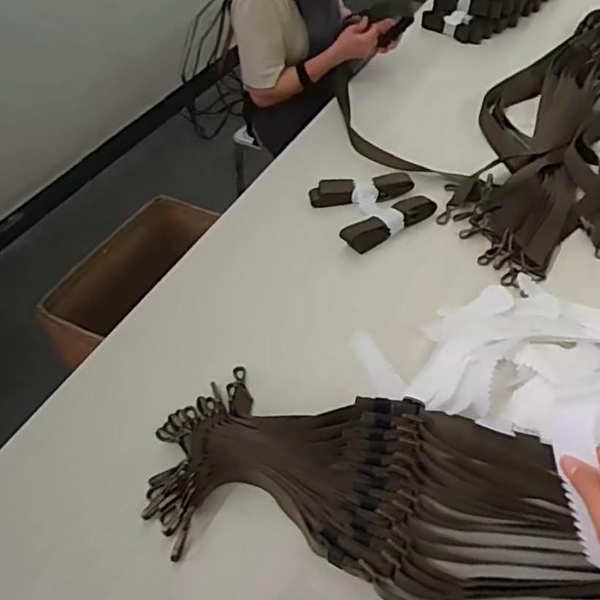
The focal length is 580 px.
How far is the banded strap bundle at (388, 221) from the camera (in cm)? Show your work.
Endpoints: (347, 244), (432, 201)
True span ≈ 17.3 cm
Span in pixels = sqrt((432 - 347)^2 + (244 - 201)^2) = 95 px
Depth = focal length * true span / span in pixels = 580 * 17.3 / 95 = 105.6 cm
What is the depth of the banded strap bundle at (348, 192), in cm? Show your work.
Endpoints: (308, 195), (414, 184)
True span ≈ 20.2 cm
Span in pixels = sqrt((414 - 308)^2 + (195 - 184)^2) = 107 px
Depth = focal length * true span / span in pixels = 580 * 20.2 / 107 = 109.5 cm
